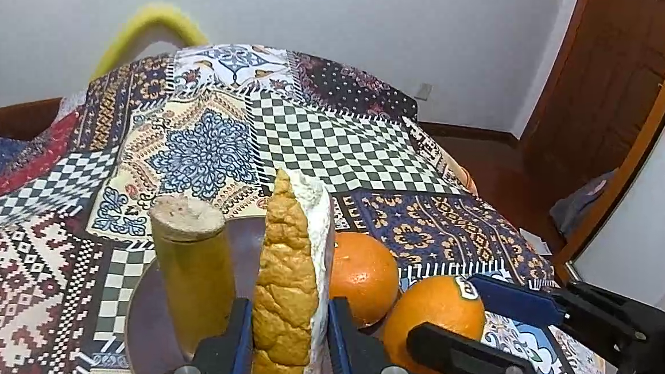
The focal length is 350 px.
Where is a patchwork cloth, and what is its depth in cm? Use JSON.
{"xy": [0, 313], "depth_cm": 17.8}
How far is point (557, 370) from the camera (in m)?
0.235
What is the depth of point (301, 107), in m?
0.468
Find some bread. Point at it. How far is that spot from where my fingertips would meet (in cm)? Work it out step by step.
Where the fingertips would meet: at (292, 311), depth: about 13.1 cm
Bread: at (297, 256), depth: about 10.9 cm
Ahead = object depth - fingertip depth = 10.9 - 13.1 = -2.2 cm
Right of the fingertips: about 0.1 cm
Down from the fingertips: about -2.3 cm
Straight-line distance = sqrt(ahead^2 + right^2 + down^2) = sqrt((-2.2)^2 + 0.1^2 + (-2.3)^2) = 3.2 cm
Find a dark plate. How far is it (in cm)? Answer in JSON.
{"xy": [153, 350], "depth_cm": 19.7}
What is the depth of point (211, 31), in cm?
119.0
